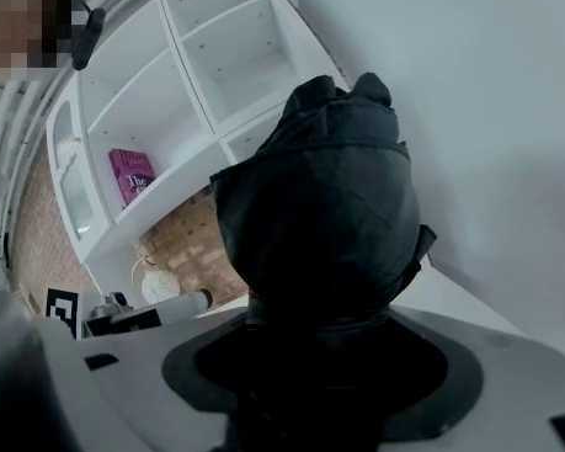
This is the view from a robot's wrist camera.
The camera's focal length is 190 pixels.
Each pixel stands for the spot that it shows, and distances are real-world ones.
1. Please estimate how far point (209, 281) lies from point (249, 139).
The estimated distance from point (249, 139) to point (209, 281) is 67.4 centimeters.
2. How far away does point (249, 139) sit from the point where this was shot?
The camera is separated from point (249, 139) by 42.1 centimeters.
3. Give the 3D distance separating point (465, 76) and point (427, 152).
From point (465, 76) to point (427, 152) it is 24.0 centimeters.
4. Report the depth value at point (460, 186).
The distance between the lens and point (460, 186) is 31.0 centimeters.
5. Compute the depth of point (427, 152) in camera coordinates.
Relative to the camera, point (427, 152) sits at a depth of 38.0 centimeters.
